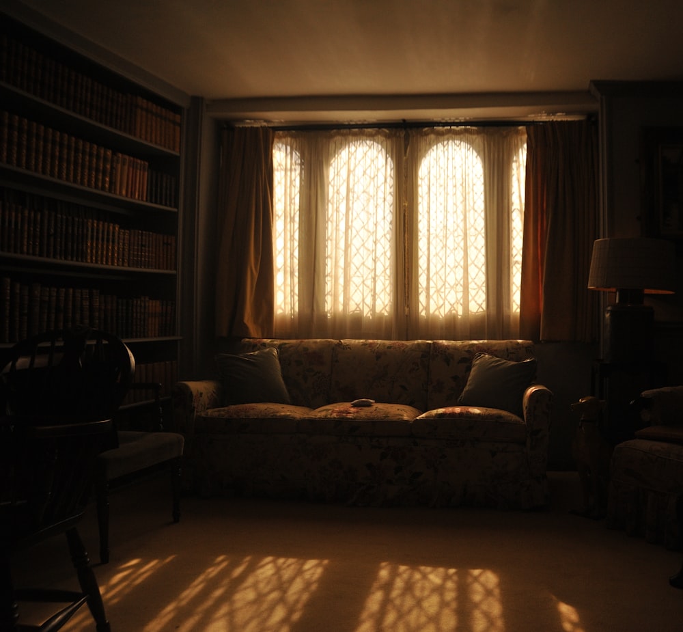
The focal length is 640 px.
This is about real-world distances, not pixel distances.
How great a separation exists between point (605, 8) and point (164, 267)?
2.97m

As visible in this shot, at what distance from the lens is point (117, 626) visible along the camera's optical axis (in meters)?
2.01

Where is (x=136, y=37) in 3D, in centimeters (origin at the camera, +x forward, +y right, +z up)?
(353, -112, 152)

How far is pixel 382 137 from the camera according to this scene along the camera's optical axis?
4.63 meters

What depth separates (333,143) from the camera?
468 cm

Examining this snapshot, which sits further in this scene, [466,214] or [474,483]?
[466,214]

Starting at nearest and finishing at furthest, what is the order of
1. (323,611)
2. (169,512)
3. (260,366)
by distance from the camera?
1. (323,611)
2. (169,512)
3. (260,366)

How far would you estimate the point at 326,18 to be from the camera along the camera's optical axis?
322 cm

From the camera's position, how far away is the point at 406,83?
4.12m

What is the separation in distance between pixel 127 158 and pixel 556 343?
304 cm

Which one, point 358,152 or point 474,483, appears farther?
point 358,152

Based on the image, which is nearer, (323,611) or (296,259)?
(323,611)

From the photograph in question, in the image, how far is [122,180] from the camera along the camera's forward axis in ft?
12.8

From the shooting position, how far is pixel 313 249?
15.2ft

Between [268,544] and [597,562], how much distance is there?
4.48ft

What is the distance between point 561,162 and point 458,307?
3.93ft

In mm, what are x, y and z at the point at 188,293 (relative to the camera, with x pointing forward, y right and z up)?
(4500, -1073, 158)

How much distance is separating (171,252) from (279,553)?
237 cm

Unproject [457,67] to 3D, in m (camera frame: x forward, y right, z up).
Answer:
(3.86, 0.70, 1.49)

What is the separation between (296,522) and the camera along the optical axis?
3143mm

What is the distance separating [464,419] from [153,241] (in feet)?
7.48

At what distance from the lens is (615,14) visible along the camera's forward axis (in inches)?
124

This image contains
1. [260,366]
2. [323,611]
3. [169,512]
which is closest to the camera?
[323,611]
